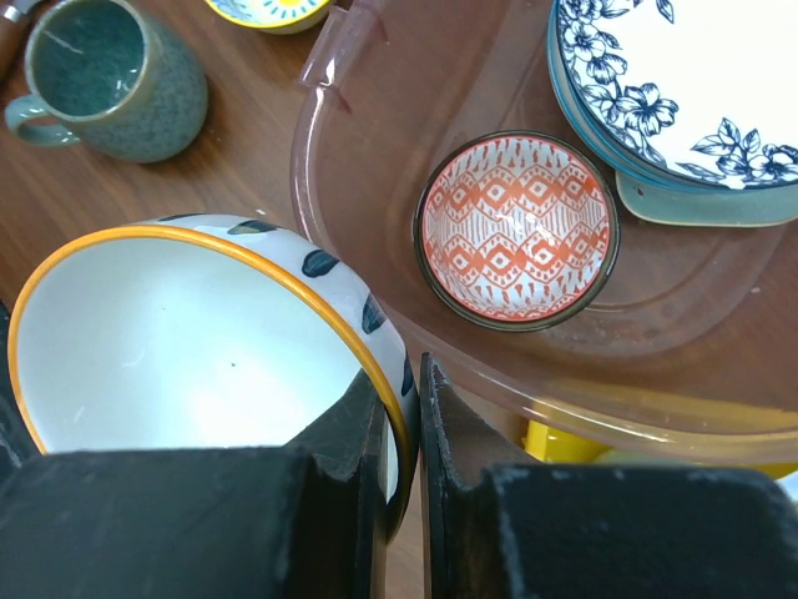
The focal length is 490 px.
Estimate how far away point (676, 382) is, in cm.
35.6
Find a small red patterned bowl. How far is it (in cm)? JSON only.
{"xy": [518, 231], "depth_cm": 35.5}
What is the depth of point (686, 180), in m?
0.283
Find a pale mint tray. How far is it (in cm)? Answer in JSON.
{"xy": [705, 206], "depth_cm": 32.8}
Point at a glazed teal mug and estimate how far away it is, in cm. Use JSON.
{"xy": [106, 81], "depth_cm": 40.0}
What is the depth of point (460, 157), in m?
0.312
